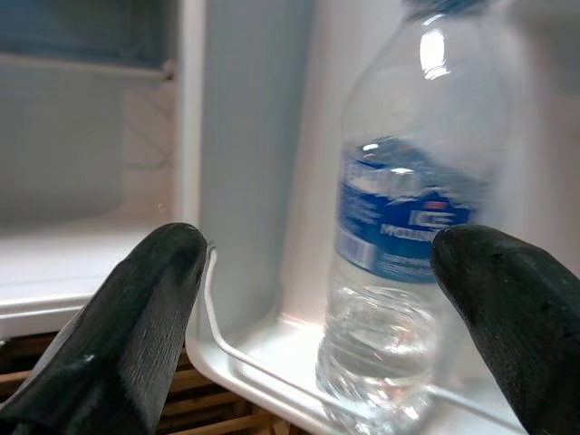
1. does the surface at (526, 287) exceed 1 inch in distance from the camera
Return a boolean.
True
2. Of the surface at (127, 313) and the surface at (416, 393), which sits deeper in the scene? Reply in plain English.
Checking the surface at (127, 313) against the surface at (416, 393), the farther from the camera turns out to be the surface at (416, 393).
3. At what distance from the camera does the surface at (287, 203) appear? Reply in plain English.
In this image, the depth of the surface at (287, 203) is roughly 9.0 inches.
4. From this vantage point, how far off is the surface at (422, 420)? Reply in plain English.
The surface at (422, 420) has a depth from the camera of 6.6 inches.
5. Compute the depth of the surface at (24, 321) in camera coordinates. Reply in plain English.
Measured from the camera, the surface at (24, 321) is 11.8 inches away.
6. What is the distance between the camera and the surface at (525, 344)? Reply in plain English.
Seen from the camera, the surface at (525, 344) lies at a depth of 2.7 inches.
